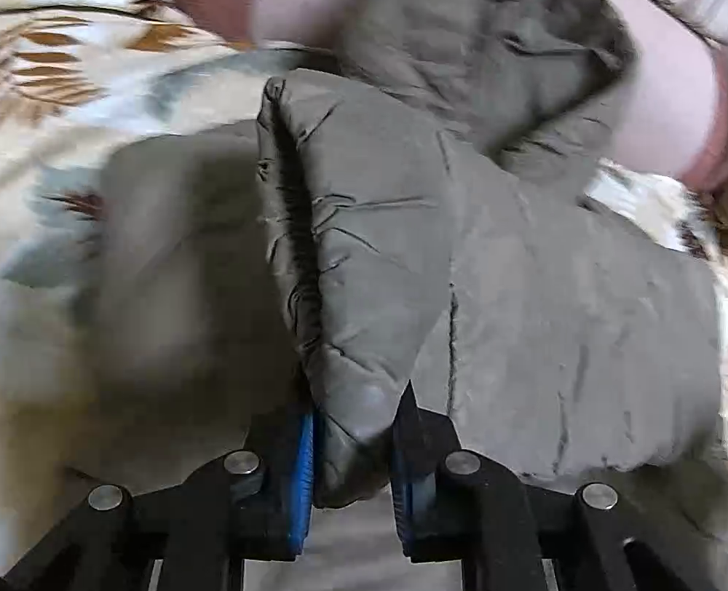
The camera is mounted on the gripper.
Who's closer to the camera, the point at (x=382, y=330) or the point at (x=206, y=184)?
=> The point at (x=382, y=330).
Distance of the point at (x=322, y=9) from the lens? Roughly is fine. Say it as you would aloud.
=> Thirty-six centimetres.
Estimate the camera's range to the point at (x=245, y=132). Roughly is fine. Say it as you would aloud.
=> Twenty-seven centimetres.
I want to know how far the point at (x=193, y=488) is from the camera. Roughly is fine. Say it as you would aloud.
=> Seven centimetres.
